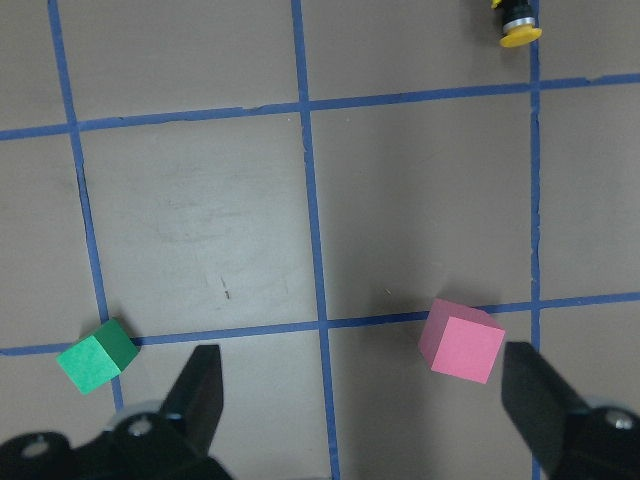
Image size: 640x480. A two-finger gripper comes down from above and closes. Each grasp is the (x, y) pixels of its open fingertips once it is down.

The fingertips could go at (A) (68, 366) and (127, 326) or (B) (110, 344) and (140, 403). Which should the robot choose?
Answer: A

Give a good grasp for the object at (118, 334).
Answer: [[84, 315], [119, 387]]

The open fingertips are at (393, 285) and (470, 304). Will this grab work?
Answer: No

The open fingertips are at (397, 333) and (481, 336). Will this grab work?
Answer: No

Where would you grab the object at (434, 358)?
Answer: [[423, 362], [494, 316]]

